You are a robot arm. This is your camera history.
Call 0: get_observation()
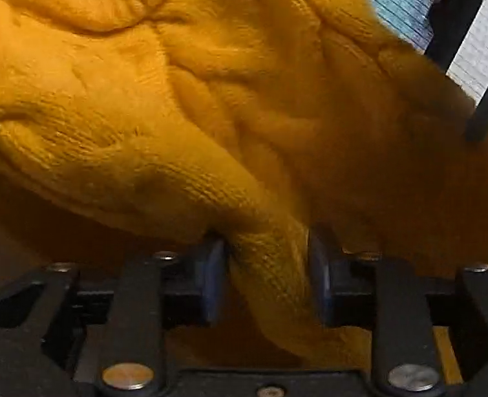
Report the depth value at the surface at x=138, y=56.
0.170 m
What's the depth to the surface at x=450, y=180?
0.161 m
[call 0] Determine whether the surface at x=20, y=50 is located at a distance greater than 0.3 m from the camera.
No
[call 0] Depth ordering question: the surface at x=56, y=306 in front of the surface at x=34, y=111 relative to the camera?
Yes
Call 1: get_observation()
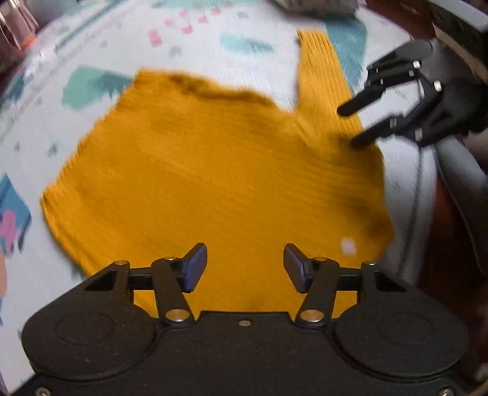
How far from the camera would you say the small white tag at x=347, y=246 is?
0.204 m
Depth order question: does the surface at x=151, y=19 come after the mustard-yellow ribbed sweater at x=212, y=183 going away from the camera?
Yes
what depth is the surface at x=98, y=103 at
0.281 m
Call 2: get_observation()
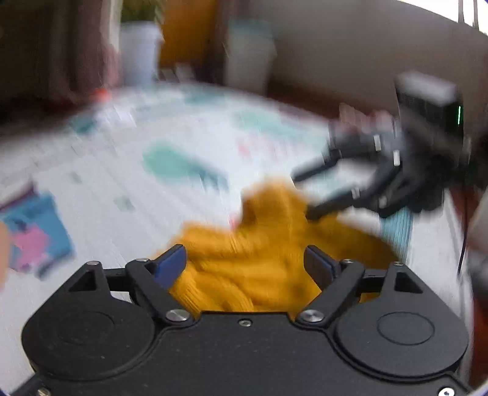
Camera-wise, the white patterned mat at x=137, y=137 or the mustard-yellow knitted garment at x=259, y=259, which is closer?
The mustard-yellow knitted garment
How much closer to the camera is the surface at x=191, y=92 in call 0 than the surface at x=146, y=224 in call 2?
0.091 m
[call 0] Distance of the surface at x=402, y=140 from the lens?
0.161 m
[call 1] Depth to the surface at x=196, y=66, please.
0.303 m
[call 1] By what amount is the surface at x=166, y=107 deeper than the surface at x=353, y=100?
0.050 m
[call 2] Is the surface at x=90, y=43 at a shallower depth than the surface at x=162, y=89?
Yes
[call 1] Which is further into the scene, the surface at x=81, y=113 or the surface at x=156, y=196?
The surface at x=81, y=113
